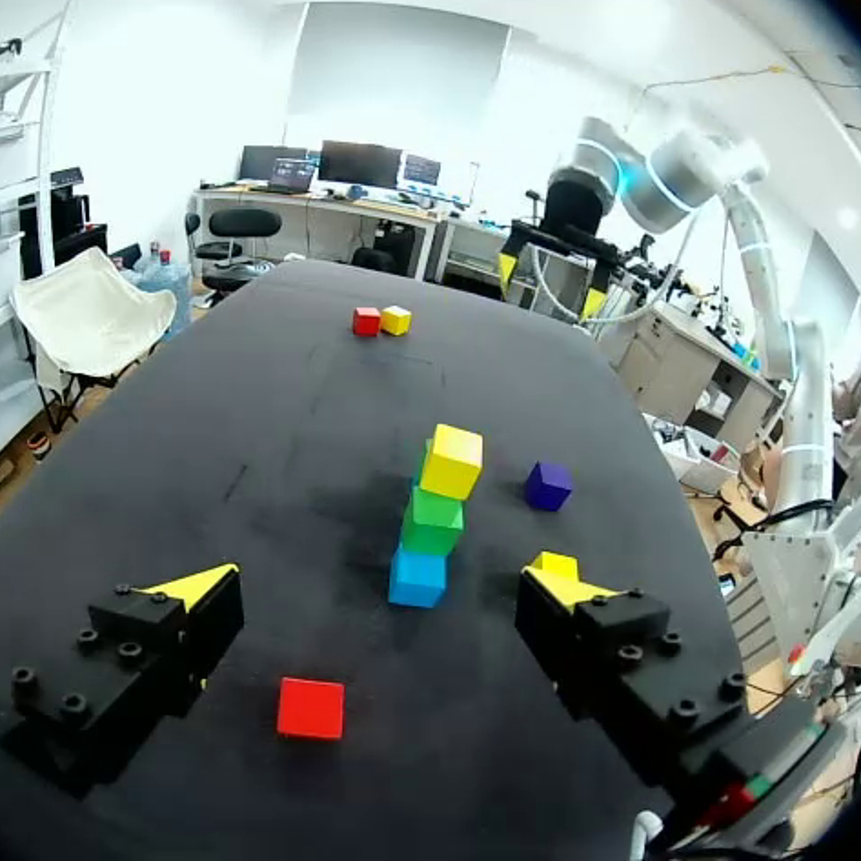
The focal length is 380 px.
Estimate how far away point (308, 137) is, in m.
2.556
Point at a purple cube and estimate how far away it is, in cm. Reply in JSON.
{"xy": [548, 483], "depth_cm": 30.5}
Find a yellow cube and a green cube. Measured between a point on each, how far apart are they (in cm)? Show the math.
Yellow cube: at (452, 470), depth ≈ 21.9 cm
Green cube: at (430, 528), depth ≈ 21.6 cm
Gap across the image ≈ 3.6 cm
Depth gap = 21.9 − 21.6 = 0.3 cm
Distance = √(gap across the image² + depth gap²) = √(3.6² + 0.3²) = 3.6 cm
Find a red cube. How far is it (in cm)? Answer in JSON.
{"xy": [310, 705], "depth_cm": 14.9}
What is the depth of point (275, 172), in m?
2.259
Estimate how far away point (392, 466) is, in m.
0.333
